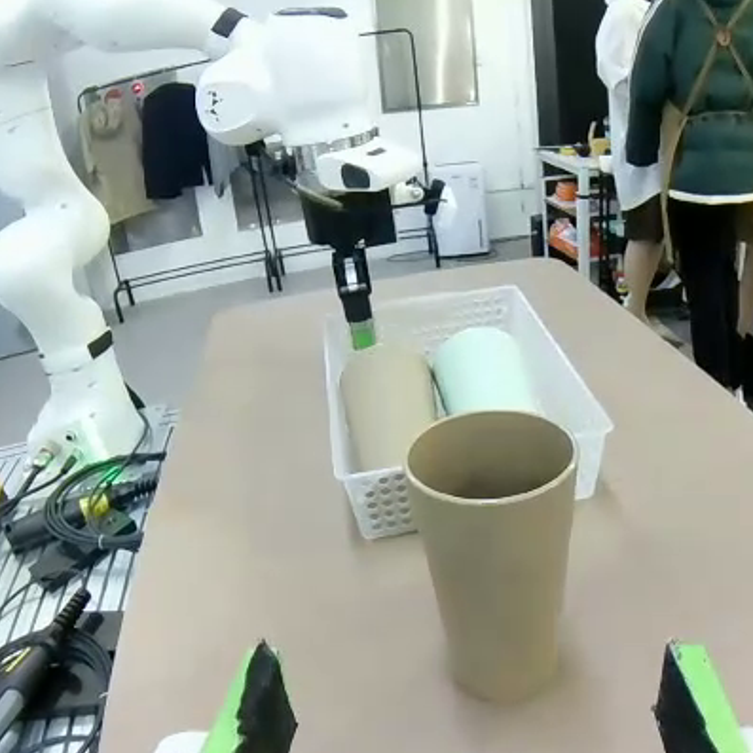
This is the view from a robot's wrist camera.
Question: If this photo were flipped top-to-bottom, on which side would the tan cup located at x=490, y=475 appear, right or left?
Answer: right

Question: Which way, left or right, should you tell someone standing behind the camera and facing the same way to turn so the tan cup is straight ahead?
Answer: right

